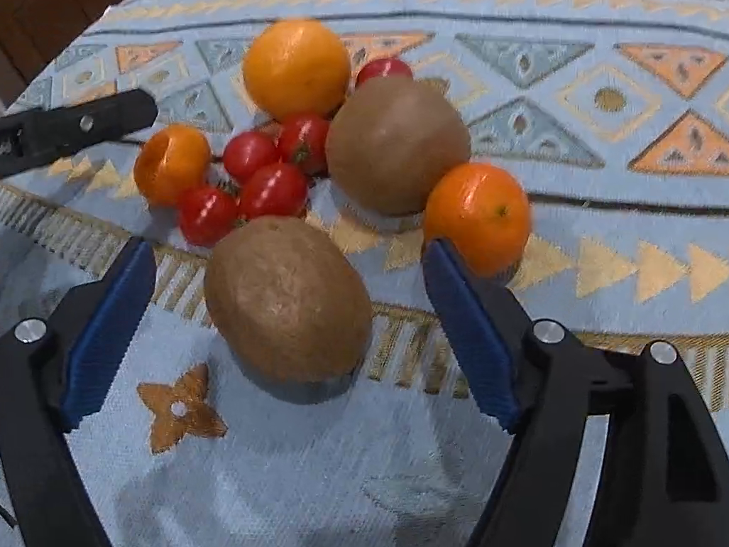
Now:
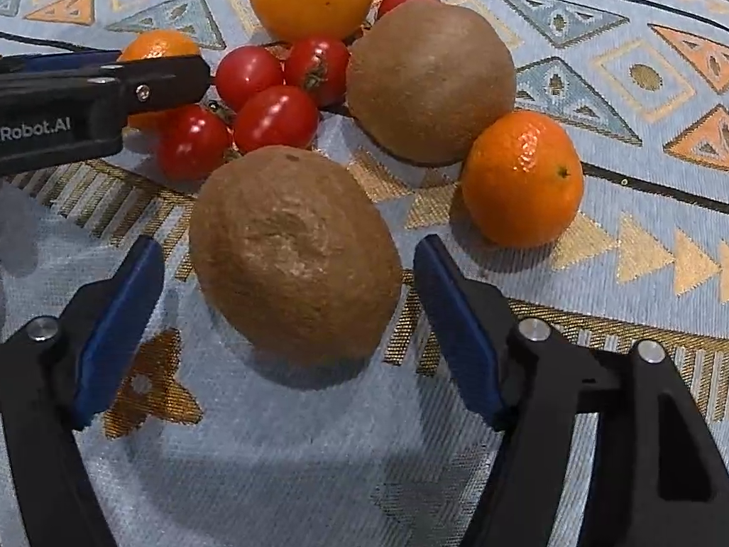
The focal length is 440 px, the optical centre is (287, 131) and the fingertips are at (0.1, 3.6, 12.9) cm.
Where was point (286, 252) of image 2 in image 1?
[268, 296]
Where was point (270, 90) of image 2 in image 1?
[267, 167]
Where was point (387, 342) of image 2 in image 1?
[370, 361]
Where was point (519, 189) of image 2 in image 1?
[465, 231]
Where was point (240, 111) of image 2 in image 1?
[245, 186]
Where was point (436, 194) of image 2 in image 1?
[410, 238]
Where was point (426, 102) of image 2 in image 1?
[384, 168]
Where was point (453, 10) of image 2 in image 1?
[407, 82]
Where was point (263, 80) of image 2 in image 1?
[260, 159]
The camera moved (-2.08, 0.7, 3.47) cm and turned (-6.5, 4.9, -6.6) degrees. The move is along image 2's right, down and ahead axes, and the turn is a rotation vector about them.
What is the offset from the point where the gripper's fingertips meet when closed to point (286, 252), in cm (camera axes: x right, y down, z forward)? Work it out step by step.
In image 1: (268, 296)
Lens distortion: small
Without the rotation = (268, 296) rotated by (6.5, -4.9, 6.6) degrees = (216, 237)
Shift in x = 216 - 286 = -70 px
Pixels from centre = 216 - 287 = -71 px
Depth = (focal length * move right - pixels from centre * move ahead) / shift = (440 * (-2.08) - (-71) * 3.47) / (-70) = (-915.2 - (-246.37)) / (-70) = -668.83 / (-70) = 9.6 cm
Right of the camera = (x - centre x) * depth / focal length = (286 - 287) * 9.6 / 440 = 0.0 cm
Down from the camera = (y - centre y) * depth / focal length = (252 - 131) * 9.6 / 440 = 2.6 cm
Offset = (right, down, depth) - fingertips = (0.0, 2.6, 9.6) - (0.1, 3.6, 12.9) = (-0.1, -1.0, -3.3) cm
Between the fingers? maybe
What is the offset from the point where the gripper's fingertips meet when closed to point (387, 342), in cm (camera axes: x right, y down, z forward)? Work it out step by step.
In image 1: (370, 361)
Lens distortion: large, but it has little effect on this depth
Without the rotation = (370, 361) rotated by (6.5, -4.9, 6.6) degrees = (306, 304)
Shift in x = 306 - 387 = -81 px
Pixels from centre = 306 - 287 = 19 px
Depth = (focal length * move right - pixels from centre * move ahead) / shift = (440 * (-2.08) - 19 * 3.47) / (-81) = (-915.2 - 65.93) / (-81) = -981.13 / (-81) = 12.1 cm
Right of the camera ~ 3.0 cm
Down from the camera ~ 6.4 cm
Offset = (right, down, depth) - fingertips = (3.0, 6.4, 12.1) - (0.1, 3.6, 12.9) = (2.9, 2.8, -0.8) cm
Between the fingers? no
